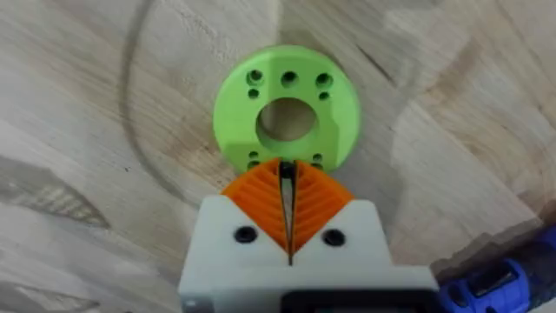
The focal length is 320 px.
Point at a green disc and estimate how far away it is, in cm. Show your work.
Position in the image: (287, 72)
Opposite edges: (214, 108), (359, 107)
Apparent span = √((359 - 214)² + (108 - 107)²) = 145 px
True span ≈ 8.3 cm
Depth = focal length × true span / apparent span = 320 × 8.3 / 145 = 18.3 cm
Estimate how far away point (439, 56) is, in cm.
18.8
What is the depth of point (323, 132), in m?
0.19
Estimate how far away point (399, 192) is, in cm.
23.5
